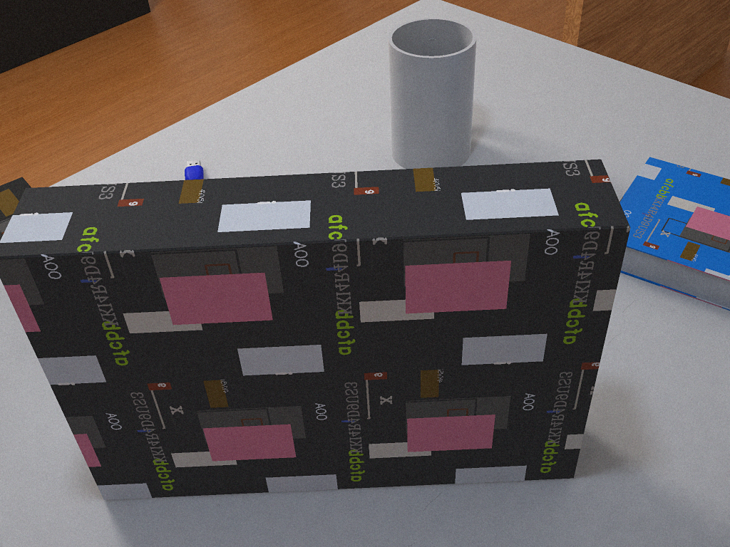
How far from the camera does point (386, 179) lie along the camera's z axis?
39.0cm

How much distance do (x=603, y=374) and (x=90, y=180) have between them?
48.0 centimetres

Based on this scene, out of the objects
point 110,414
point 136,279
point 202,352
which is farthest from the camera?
point 110,414

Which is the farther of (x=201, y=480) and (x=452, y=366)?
(x=201, y=480)

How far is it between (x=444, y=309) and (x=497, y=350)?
42 millimetres

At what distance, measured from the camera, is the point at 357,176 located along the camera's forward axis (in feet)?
1.291

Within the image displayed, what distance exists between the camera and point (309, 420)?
0.443 metres

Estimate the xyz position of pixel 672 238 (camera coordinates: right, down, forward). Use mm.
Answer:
(229, -26, 605)

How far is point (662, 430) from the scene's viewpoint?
0.510 metres

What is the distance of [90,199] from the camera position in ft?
1.275

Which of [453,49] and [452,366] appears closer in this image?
[452,366]

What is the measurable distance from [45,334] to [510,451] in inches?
10.22

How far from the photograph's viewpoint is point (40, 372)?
1.866ft

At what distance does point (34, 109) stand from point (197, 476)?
1878 mm

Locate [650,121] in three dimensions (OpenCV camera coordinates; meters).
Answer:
(0.272, -0.145, 0.774)

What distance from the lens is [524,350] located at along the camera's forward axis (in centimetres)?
40.9

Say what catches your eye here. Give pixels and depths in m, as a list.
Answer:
- mug [431, 92]: 0.671 m
- plug [194, 170]: 0.729 m

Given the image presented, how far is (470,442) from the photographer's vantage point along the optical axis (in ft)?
1.509
